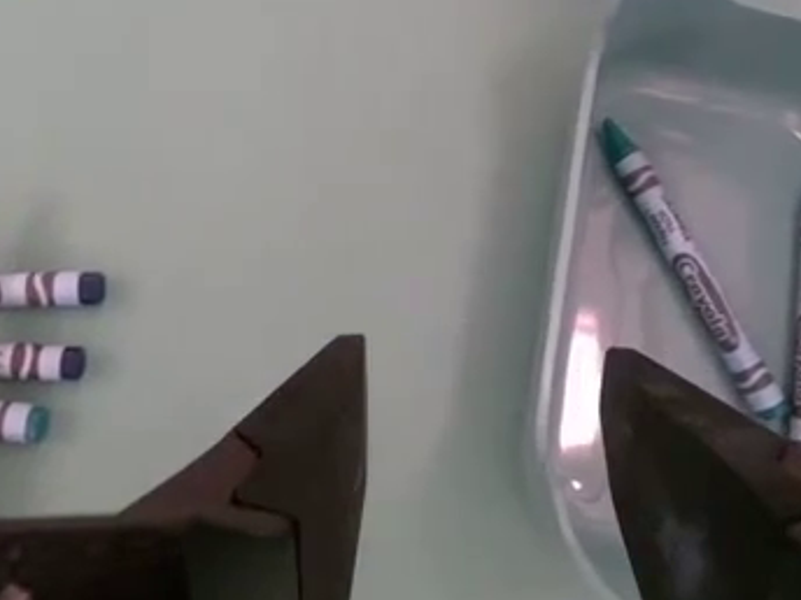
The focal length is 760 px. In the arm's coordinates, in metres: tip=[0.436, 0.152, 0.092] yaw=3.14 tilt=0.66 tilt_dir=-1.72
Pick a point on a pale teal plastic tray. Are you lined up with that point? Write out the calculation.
Pale teal plastic tray: at (764, 98)
Spot straight below the gripper: (423, 425)
Gap right in the picture: about 0.102 m
Gap up in the picture: about 0.095 m
Picture right, in the arm's axes = (cos(yaw), sin(yaw)) = (cos(3.14), sin(3.14)) = (-1.000, 0.002)
Picture up, in the arm's axes = (-sin(yaw), cos(yaw)) = (-0.002, -1.000)
Move = gap right * picture right + gap up * picture up = 0.102 * (-1.000, 0.002) + 0.095 * (-0.002, -1.000) = (-0.102, -0.095) m
Target = tip + move = (0.436, 0.152) + (-0.102, -0.095) = (0.334, 0.057) m
Length of the move = sqrt((-0.102)^2 + (-0.095)^2) = 0.139 m
Lined up (within 0.02 m)? 0.139 >= 0.02, so no
